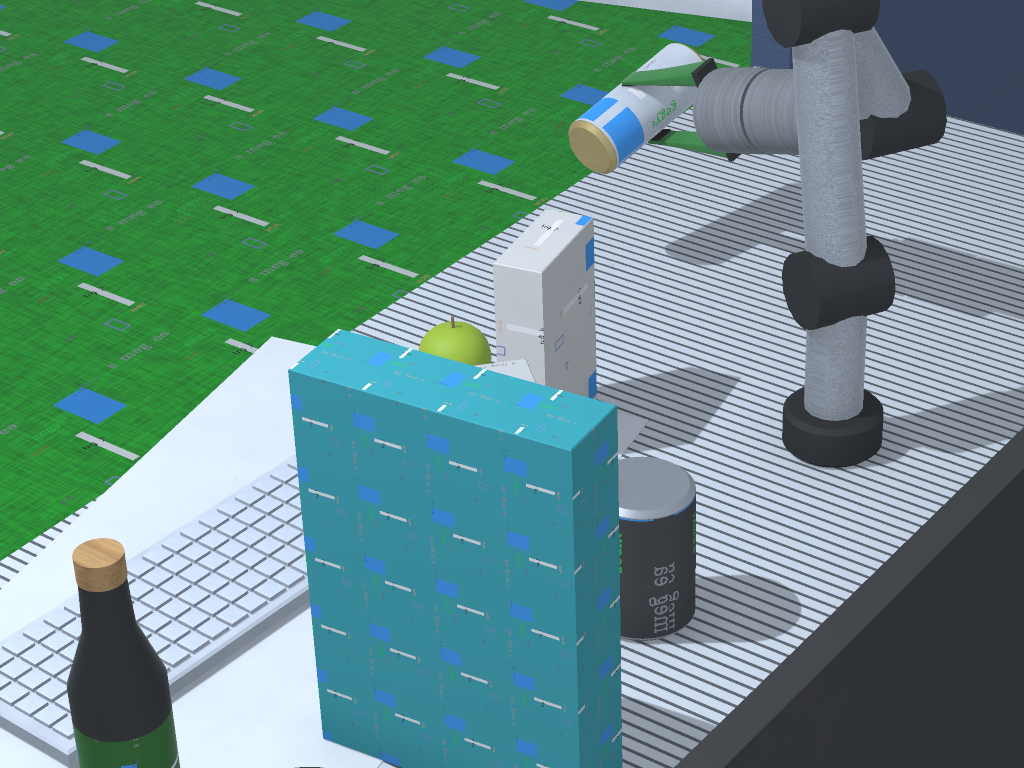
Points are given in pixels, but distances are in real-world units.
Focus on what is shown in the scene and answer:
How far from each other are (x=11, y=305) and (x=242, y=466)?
2.039m

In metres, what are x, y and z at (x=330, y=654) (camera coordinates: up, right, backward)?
(-0.175, -0.117, -1.596)

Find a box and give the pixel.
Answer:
[550, 302]

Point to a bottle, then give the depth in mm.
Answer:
[116, 671], 1450 mm

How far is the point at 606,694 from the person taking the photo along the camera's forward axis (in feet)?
5.034

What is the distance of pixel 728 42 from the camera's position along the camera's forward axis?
4.640 meters

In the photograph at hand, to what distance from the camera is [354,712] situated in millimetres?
1611

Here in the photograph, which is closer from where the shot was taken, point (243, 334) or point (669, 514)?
point (669, 514)

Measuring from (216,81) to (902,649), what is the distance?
11.093 feet

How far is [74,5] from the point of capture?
4901 mm

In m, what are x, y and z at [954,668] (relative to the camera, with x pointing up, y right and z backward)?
(-0.164, 0.255, -1.423)

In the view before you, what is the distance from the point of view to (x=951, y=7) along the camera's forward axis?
3.249 m

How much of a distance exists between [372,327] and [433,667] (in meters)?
0.602

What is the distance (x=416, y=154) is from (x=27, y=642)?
8.645 ft

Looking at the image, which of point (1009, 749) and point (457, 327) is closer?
point (1009, 749)

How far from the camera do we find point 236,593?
5.759 feet

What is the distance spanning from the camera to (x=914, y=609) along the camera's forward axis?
134.6cm

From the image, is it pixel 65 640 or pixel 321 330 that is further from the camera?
pixel 321 330

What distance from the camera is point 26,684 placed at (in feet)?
5.494
